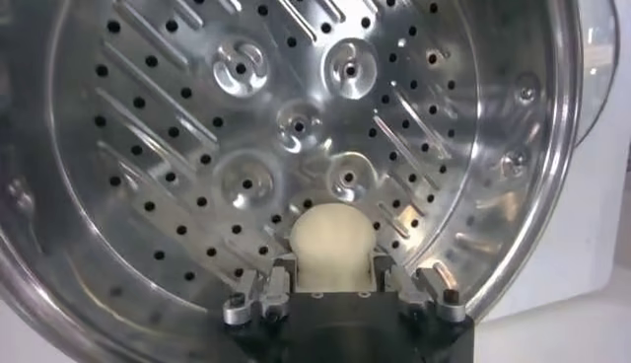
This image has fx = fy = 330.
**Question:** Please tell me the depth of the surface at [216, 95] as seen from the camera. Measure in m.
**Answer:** About 0.200 m.

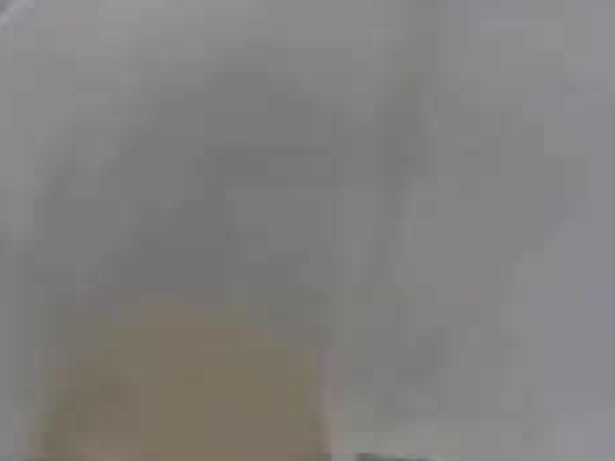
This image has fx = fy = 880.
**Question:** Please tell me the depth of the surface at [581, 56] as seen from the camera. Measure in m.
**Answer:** About 0.258 m.

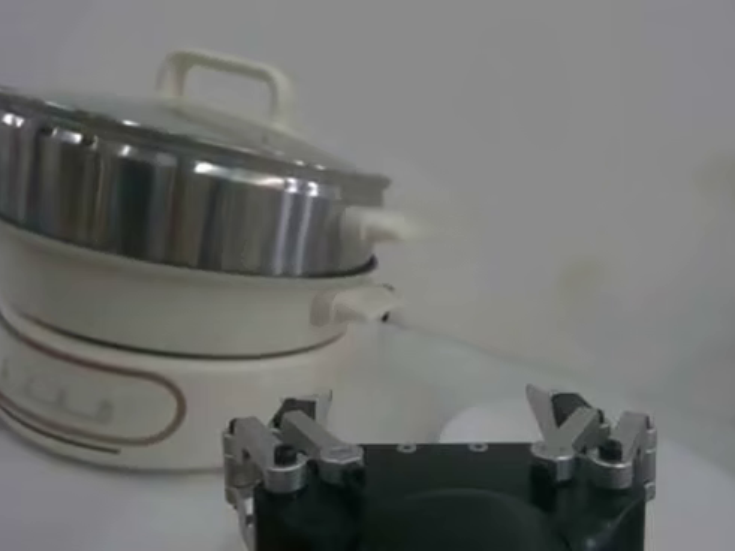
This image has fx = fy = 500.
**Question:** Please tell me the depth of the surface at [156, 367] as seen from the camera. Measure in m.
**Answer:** About 0.305 m.

